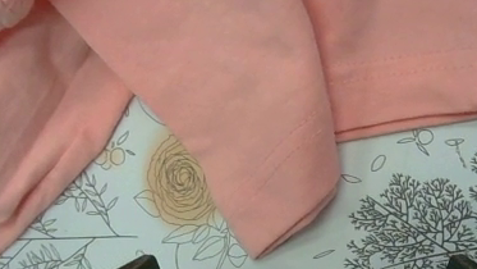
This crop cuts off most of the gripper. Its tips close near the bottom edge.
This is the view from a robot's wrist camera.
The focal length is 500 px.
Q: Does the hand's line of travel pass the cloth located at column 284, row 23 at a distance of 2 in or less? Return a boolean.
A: True
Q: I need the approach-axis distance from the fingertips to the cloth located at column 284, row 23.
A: 3.0 in
